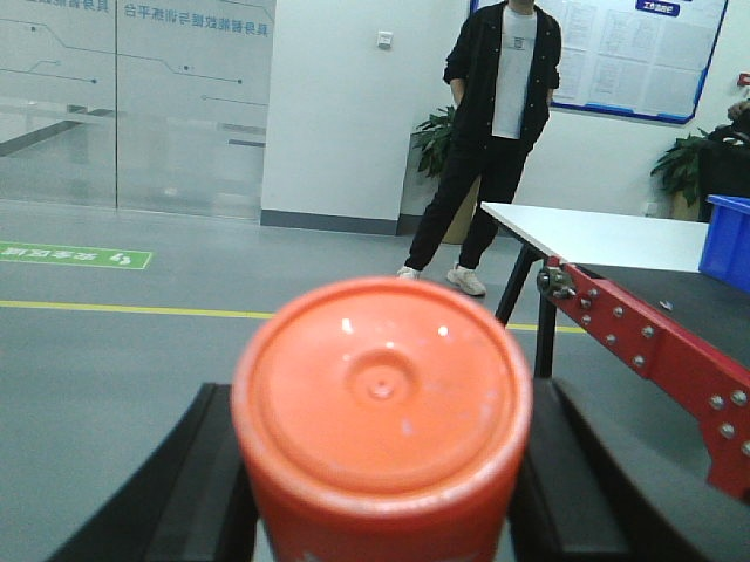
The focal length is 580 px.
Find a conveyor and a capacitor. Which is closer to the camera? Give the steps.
Conveyor: pixel (680, 299), depth ≈ 96.5 cm
Capacitor: pixel (381, 404), depth ≈ 8.4 cm
Depths: 8.4 < 96.5
Answer: capacitor
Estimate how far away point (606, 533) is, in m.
0.076
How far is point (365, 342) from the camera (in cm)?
9.1
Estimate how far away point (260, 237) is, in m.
3.792
